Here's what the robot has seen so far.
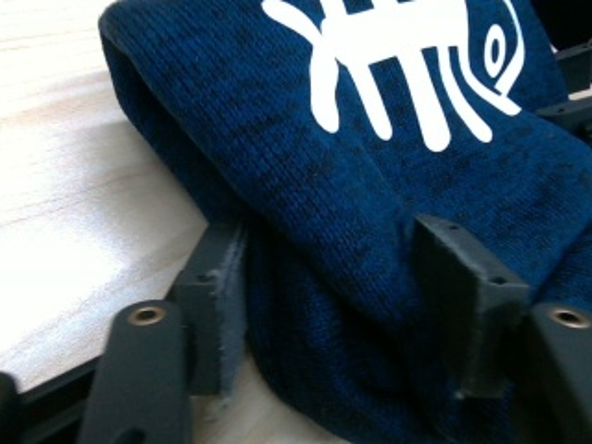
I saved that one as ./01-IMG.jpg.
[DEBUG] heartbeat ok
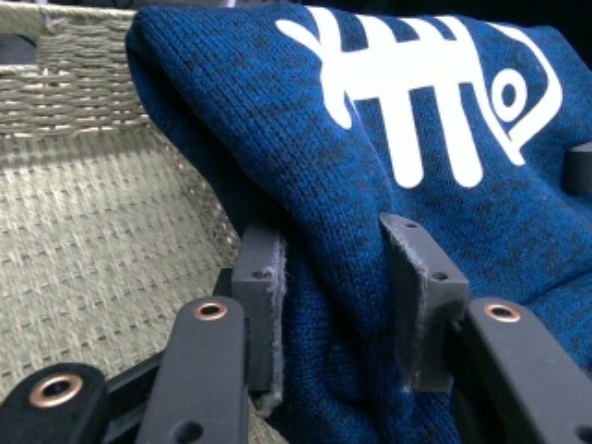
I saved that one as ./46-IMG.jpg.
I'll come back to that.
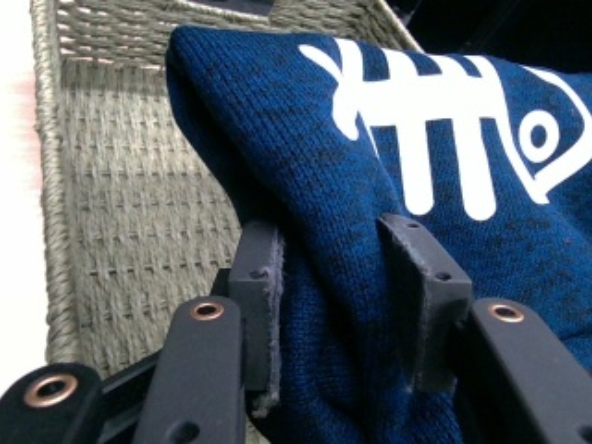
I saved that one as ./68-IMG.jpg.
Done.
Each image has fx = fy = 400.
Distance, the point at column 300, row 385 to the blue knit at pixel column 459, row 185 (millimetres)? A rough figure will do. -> Approx. 87mm.
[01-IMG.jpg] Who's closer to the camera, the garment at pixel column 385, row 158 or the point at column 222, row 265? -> The point at column 222, row 265.
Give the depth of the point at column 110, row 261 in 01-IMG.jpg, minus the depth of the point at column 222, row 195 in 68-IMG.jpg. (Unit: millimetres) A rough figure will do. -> -203mm.
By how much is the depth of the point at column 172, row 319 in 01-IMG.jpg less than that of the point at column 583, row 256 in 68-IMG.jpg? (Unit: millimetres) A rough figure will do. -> 95mm.
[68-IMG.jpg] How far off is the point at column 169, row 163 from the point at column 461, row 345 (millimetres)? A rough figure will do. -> Approx. 267mm.
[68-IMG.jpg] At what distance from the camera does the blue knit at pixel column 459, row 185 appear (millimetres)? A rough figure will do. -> Approx. 134mm.
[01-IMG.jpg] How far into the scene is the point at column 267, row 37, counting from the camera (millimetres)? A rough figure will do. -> Approx. 77mm.
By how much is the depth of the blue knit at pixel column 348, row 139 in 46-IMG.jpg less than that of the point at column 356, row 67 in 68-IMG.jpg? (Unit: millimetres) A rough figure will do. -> 27mm.
